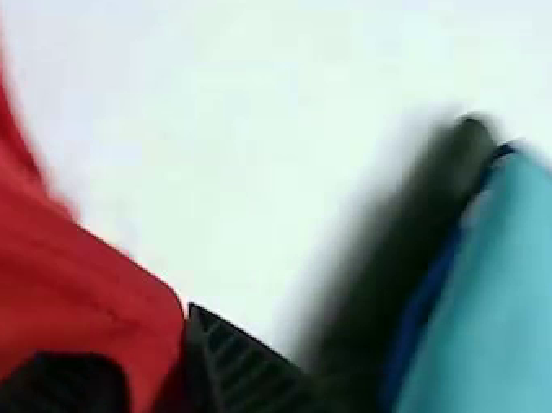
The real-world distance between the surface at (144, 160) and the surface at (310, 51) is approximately 8.5 cm.
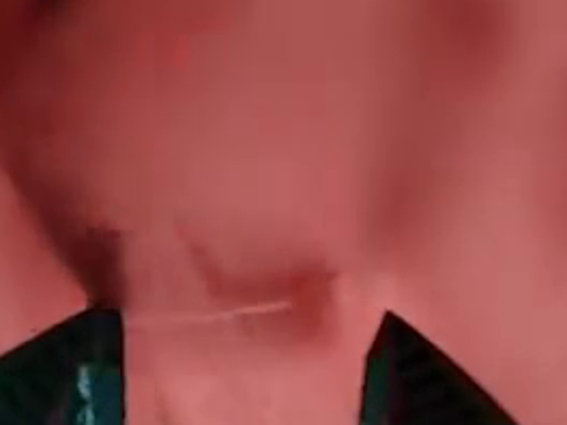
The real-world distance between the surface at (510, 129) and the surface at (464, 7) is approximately 1.9 cm.
